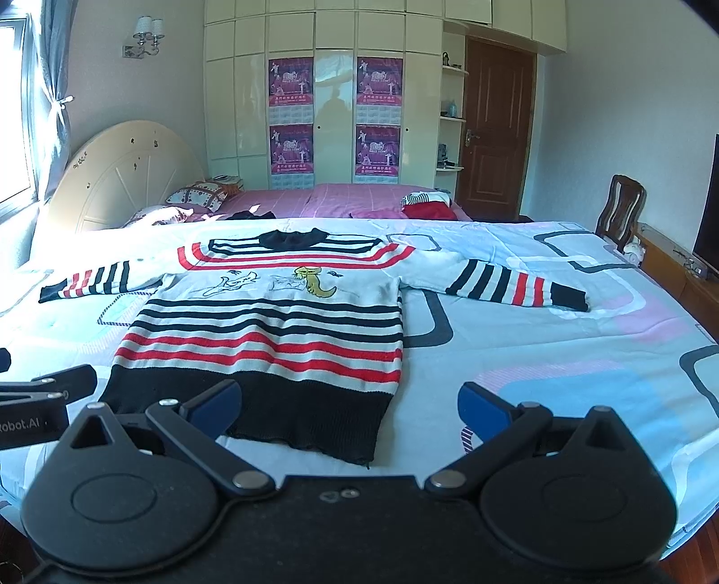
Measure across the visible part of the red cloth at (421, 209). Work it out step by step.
Physical size ~ 25.6 cm
Edges: (402, 209), (452, 211)
Size in pixels = sqrt((452 - 402)**2 + (211 - 209)**2) = 50 px
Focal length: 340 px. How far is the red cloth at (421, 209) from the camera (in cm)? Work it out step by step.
Depth = focal length * physical size / size in pixels = 340 * 25.6 / 50 = 174.1 cm
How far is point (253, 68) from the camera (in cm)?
222.2
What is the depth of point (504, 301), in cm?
53.0
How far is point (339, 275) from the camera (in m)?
0.593
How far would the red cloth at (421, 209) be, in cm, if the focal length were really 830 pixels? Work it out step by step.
Depth = focal length * physical size / size in pixels = 830 * 25.6 / 50 = 425.0 cm
